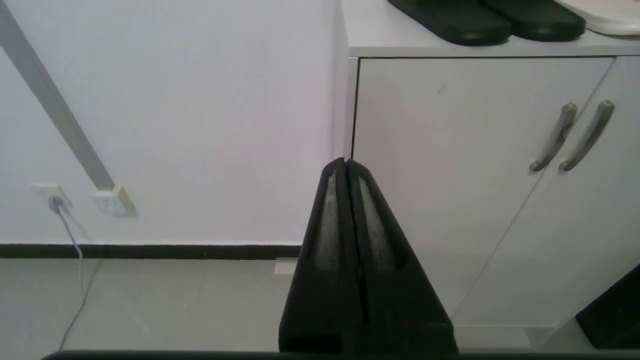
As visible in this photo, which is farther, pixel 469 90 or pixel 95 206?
pixel 95 206

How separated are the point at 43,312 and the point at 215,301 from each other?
1.672ft

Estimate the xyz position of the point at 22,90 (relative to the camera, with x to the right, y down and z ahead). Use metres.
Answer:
(-0.620, -0.200, 0.676)

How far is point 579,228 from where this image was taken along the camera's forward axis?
52.3 cm

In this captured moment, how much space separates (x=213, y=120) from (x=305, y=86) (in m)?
0.224

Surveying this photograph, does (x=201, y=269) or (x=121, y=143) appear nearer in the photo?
(x=121, y=143)

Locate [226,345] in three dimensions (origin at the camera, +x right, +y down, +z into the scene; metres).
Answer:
(-0.239, 0.427, 0.853)

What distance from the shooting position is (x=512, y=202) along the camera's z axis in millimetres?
478

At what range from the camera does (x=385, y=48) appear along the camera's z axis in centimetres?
31.8

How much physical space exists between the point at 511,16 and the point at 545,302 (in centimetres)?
64.1

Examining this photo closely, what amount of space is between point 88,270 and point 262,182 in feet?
2.265

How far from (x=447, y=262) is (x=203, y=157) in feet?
1.954

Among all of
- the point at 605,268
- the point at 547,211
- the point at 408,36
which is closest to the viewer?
the point at 408,36

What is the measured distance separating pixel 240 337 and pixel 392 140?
0.774m

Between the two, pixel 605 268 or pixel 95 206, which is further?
pixel 95 206

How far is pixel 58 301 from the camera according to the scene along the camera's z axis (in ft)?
3.202

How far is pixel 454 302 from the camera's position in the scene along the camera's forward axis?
0.694 metres

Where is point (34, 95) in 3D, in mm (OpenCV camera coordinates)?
(-598, -190, 679)

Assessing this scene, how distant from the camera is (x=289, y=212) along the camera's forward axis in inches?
36.74

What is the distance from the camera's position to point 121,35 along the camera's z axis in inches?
23.78

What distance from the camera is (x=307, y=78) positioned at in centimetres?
65.7

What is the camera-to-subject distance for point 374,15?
380mm

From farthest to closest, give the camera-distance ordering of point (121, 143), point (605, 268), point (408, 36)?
point (121, 143)
point (605, 268)
point (408, 36)
